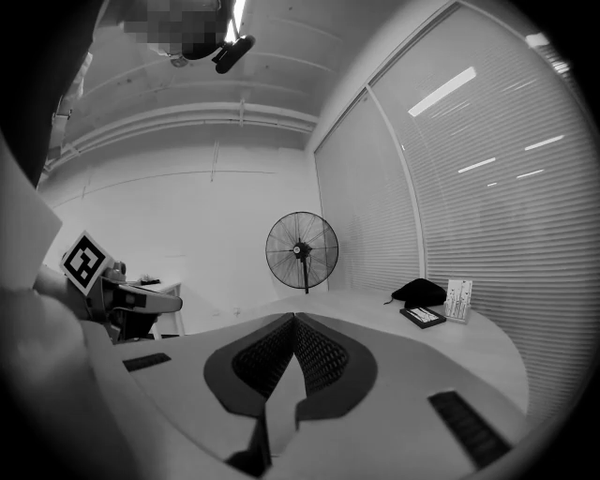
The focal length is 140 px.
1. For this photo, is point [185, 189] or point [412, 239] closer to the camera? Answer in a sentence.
Of point [412, 239] and point [185, 189], the one nearer the lens is point [412, 239].
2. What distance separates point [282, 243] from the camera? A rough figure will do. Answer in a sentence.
From the viewpoint of this photo, point [282, 243] is 5 ft away.
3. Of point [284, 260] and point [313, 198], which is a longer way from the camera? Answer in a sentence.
Ranking point [284, 260] and point [313, 198] by depth, the farther comes out as point [313, 198].
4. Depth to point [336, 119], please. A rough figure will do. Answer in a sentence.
Point [336, 119] sits 4 ft from the camera.
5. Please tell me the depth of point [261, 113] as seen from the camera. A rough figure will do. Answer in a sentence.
The depth of point [261, 113] is 4 ft.
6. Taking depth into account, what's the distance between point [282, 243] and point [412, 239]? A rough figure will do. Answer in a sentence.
A string stretched from point [282, 243] to point [412, 239] would measure 4 ft.
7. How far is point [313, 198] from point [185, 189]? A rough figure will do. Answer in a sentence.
The straight-line distance between point [313, 198] and point [185, 189] is 5 ft.
